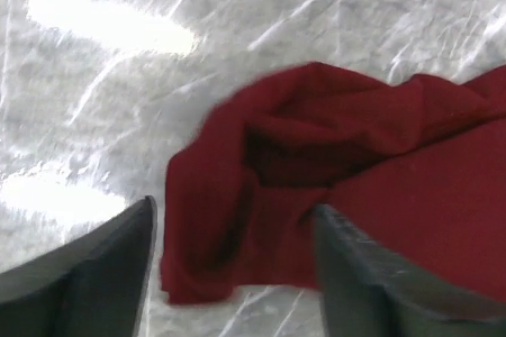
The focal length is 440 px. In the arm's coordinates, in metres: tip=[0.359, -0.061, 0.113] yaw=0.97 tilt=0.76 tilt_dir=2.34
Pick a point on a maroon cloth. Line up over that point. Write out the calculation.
Maroon cloth: pixel (481, 179)
Going straight down, the gripper lands at: (211, 174)
Offset right in the picture ≈ 0.155 m
Offset up in the picture ≈ -0.004 m
Picture right, in the arm's axes = (cos(yaw), sin(yaw)) = (cos(0.97), sin(0.97)) = (0.565, 0.825)
Picture up, in the arm's axes = (-sin(yaw), cos(yaw)) = (-0.825, 0.565)
Move = offset right × picture right + offset up × picture up = 0.155 × (0.565, 0.825) + (-0.004) × (-0.825, 0.565) = (0.091, 0.126) m
Goal = tip + move = (0.359, -0.061) + (0.091, 0.126) = (0.450, 0.065) m
Distance to move = √(0.091² + 0.126²) = 0.155 m
Lined up to begin with (within 0.02 m)? 0.155 ≥ 0.02, so no
